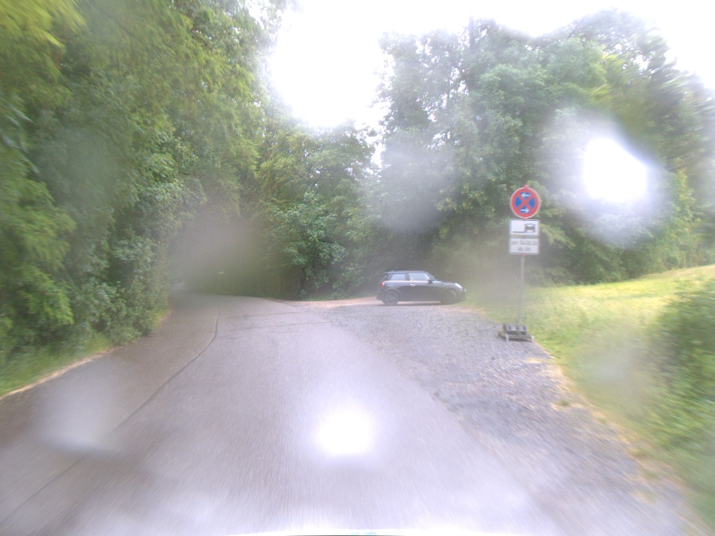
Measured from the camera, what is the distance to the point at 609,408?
8.18 metres

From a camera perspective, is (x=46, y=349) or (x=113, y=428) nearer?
(x=113, y=428)

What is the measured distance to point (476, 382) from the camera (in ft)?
32.4

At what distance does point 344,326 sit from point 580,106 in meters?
24.8

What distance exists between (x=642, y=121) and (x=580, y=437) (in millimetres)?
4603

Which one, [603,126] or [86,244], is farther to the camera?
[603,126]

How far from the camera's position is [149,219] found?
19840 millimetres

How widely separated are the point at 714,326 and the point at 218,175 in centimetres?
3059

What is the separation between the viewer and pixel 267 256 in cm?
4625

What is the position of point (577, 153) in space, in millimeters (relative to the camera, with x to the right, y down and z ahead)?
(10793, -5356, 35637)

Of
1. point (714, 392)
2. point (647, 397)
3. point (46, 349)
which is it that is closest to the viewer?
point (714, 392)

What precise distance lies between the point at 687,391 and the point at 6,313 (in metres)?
11.4

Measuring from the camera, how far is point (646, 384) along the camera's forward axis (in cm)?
874

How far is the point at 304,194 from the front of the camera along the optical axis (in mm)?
46916

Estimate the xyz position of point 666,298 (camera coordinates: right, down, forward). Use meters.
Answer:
(4.43, 0.41, 10.44)

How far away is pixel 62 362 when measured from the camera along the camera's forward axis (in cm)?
1311

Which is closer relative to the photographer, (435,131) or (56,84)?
(56,84)

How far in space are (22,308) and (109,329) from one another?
2.68 metres

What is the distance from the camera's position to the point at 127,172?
1440 cm

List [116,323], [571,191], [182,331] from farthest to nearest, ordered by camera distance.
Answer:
[571,191], [182,331], [116,323]

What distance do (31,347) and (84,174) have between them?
11.4 feet

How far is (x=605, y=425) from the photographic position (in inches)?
283

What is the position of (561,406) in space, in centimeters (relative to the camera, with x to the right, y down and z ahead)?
(228, 147, 811)
